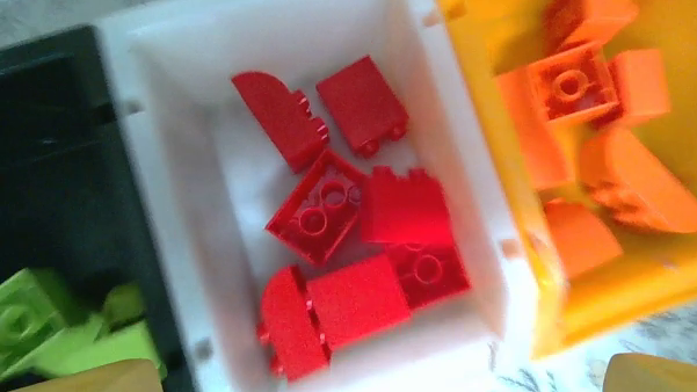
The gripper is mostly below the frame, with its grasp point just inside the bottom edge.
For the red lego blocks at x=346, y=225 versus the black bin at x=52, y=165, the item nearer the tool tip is the red lego blocks.
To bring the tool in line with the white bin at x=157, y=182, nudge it left.
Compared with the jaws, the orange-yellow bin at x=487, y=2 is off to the right.
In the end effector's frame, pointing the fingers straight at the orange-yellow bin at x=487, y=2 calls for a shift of 5.1 cm to the right and 6.8 cm up.
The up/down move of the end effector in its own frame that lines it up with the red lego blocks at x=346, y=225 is 2.5 cm down.
